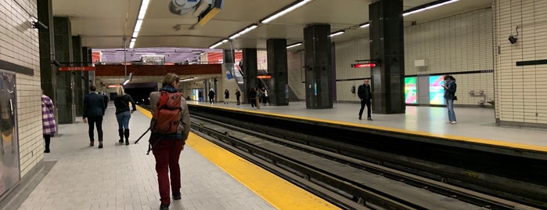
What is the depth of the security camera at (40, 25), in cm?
650.8
